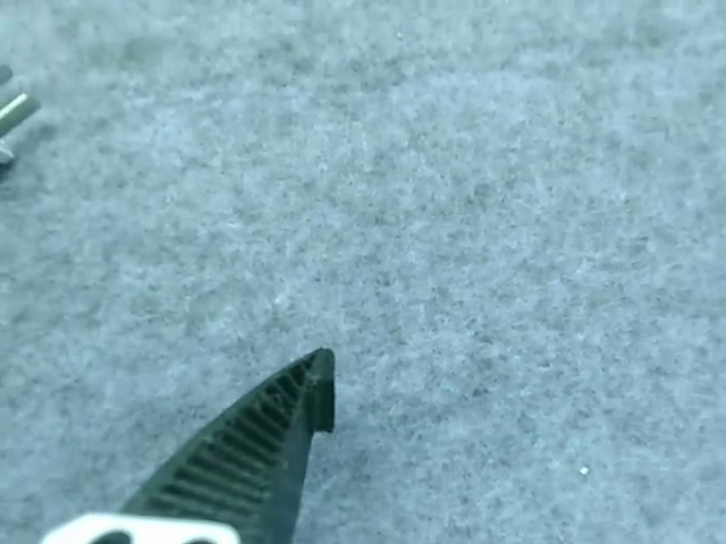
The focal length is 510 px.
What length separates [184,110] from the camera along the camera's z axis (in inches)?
5.68

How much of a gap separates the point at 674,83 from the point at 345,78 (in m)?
0.098

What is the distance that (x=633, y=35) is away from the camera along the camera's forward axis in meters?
0.156

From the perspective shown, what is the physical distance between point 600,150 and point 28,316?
0.161m

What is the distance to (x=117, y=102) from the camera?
14.4 centimetres

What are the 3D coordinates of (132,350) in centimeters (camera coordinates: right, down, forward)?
(-6.2, 2.0, 13.1)

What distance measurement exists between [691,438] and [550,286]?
0.053m

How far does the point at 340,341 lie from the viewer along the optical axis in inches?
5.29

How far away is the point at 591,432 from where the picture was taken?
13.3 cm

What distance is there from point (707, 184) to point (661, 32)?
50 mm

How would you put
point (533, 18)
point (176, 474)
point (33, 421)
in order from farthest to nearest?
point (533, 18)
point (33, 421)
point (176, 474)

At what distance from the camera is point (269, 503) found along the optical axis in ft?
0.265

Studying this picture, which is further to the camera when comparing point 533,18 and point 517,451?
point 533,18

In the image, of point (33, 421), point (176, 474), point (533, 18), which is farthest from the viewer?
point (533, 18)

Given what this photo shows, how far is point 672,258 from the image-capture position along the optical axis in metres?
0.143

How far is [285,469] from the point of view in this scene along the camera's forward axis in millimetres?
89

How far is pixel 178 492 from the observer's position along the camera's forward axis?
0.081 metres

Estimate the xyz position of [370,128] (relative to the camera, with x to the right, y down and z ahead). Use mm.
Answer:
(-2, -41, 146)

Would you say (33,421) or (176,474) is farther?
(33,421)

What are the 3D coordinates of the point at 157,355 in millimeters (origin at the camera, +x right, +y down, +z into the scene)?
(-56, 21, 131)

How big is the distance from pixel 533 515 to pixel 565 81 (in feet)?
0.396

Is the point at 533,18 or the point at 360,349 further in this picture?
the point at 533,18

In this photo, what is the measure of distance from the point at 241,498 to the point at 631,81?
15.2 cm
